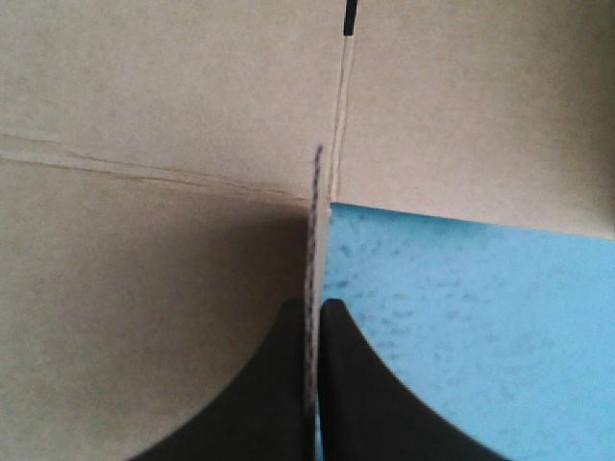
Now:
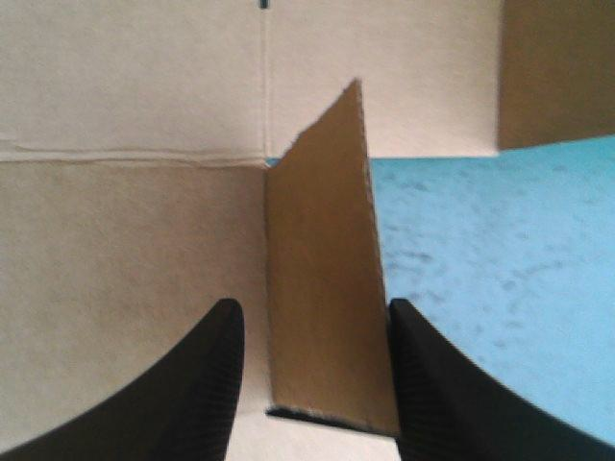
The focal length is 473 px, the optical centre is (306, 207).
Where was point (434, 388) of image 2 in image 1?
on the gripper
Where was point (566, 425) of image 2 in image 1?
on the gripper
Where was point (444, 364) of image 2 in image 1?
on the gripper
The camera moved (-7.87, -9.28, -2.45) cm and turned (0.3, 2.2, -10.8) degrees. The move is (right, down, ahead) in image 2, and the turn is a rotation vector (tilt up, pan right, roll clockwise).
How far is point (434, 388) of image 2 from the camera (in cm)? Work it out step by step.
Same point in image 1: it moves with the camera, so can't triangulate
Depth by eye ~ 8.1 cm
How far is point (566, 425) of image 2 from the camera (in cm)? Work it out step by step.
Same point in image 1: it moves with the camera, so can't triangulate
Depth by eye ~ 6.9 cm
